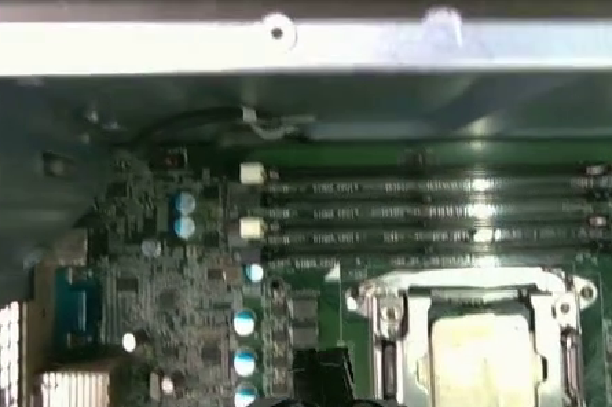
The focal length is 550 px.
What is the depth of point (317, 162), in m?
0.225
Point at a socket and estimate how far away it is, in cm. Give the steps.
Position in the image: (480, 351)
Edge pixels: (373, 364), (582, 357)
Size in the image = sqrt((582 - 373)**2 + (364 - 357)**2) = 209 px
Real size ~ 8.4 cm
Distance = focal length * real size / size in the image = 550 * 8.4 / 209 = 22.1 cm
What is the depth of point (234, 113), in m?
0.174
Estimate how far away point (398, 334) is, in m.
0.215
